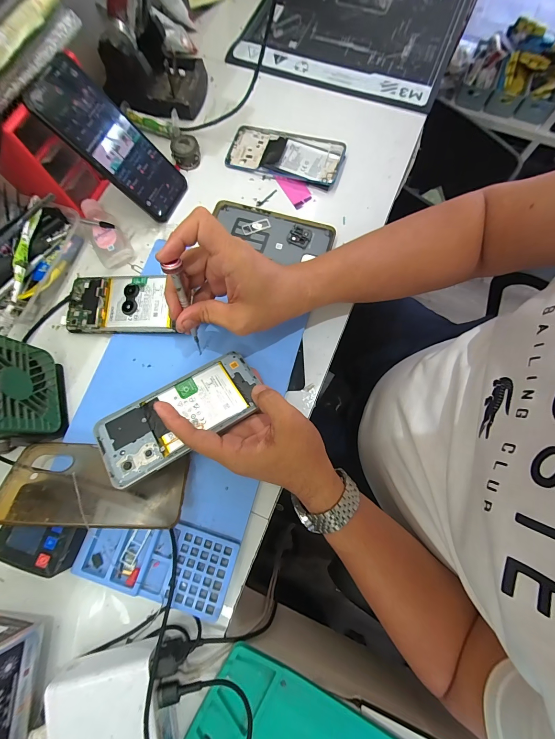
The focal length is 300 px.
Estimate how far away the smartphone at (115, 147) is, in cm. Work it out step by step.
Edge pixels: (40, 74), (175, 209)
True size across the view ≈ 23.6 cm
Size in pixels = √((175 - 40)² + (209 - 74)²) = 191 px
Depth = focal length · true size / size in pixels = 300 · 23.6 / 191 = 37.1 cm
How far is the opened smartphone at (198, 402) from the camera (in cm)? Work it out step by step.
Edge pixels: (102, 460), (256, 377)
True size across the view ≈ 17.7 cm
Size in pixels = √((256 - 102)² + (460 - 377)²) = 175 px
Depth = focal length · true size / size in pixels = 300 · 17.7 / 175 = 30.3 cm
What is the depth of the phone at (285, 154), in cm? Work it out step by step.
Edge pixels: (232, 141), (340, 167)
True size across the view ≈ 16.1 cm
Size in pixels = √((340 - 232)² + (167 - 141)²) = 111 px
Depth = focal length · true size / size in pixels = 300 · 16.1 / 111 = 43.5 cm
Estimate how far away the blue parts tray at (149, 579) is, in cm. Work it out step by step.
Edge pixels: (85, 536), (228, 584)
True size across the view ≈ 14.9 cm
Size in pixels = √((228 - 85)² + (584 - 536)²) = 151 px
Depth = focal length · true size / size in pixels = 300 · 14.9 / 151 = 29.6 cm
